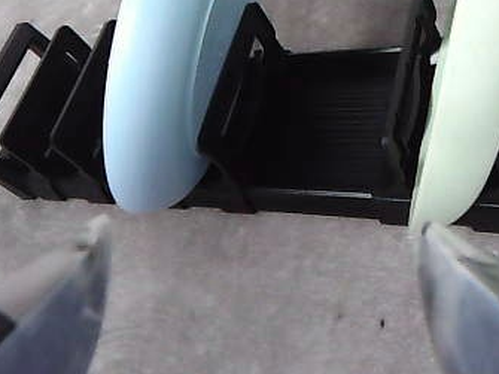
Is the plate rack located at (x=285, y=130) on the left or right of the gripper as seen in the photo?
right

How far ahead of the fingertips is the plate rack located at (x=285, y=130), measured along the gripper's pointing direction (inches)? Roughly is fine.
12

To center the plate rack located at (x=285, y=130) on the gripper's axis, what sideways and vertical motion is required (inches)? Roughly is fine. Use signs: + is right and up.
(1, -4)

